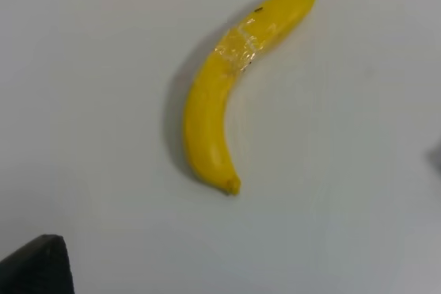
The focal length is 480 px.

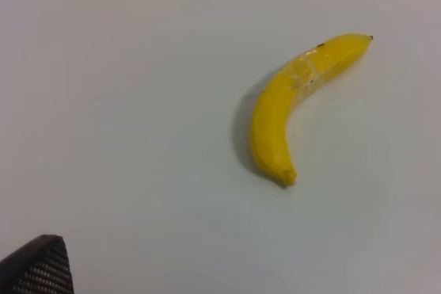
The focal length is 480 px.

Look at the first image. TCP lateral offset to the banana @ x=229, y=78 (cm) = left by 2.0
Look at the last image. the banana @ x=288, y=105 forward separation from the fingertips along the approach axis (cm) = 30.7
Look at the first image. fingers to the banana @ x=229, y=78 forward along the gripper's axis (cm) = 25.3
